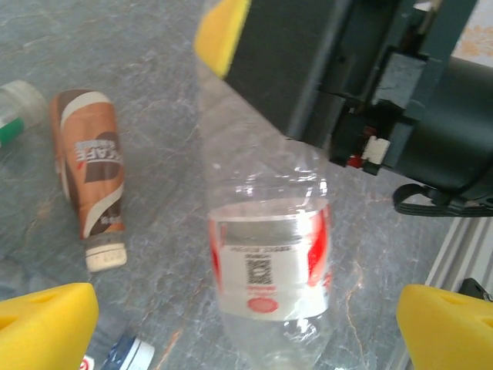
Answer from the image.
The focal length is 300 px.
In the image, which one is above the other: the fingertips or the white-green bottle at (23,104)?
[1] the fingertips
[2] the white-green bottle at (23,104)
2

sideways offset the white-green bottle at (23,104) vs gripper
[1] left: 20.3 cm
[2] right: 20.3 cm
1

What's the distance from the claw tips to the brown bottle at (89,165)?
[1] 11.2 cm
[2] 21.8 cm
2

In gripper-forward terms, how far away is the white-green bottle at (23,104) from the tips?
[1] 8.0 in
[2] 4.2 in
1

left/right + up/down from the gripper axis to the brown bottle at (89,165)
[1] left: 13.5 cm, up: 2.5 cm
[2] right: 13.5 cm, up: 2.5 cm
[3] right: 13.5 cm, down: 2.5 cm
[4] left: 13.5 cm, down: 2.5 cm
4

